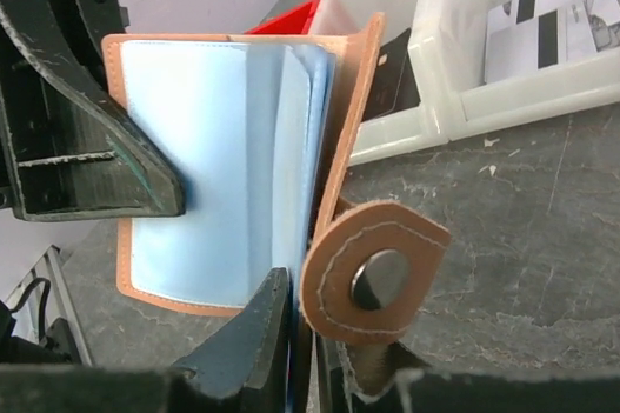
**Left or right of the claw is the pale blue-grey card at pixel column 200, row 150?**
The answer is left.

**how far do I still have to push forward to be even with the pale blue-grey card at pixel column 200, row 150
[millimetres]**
Around 47mm to go.

